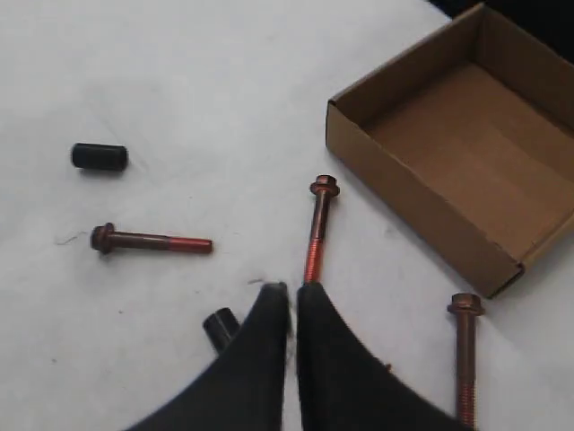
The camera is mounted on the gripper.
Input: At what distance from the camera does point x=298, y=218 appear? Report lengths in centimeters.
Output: 27.9 centimeters
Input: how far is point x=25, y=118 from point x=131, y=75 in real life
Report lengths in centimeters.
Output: 8.0 centimeters
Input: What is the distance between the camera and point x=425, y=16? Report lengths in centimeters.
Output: 36.5 centimeters
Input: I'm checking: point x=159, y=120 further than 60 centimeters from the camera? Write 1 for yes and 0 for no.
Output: 0
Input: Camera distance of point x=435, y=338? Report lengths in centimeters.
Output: 24.4 centimeters
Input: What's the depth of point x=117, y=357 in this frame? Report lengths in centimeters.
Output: 23.9 centimeters
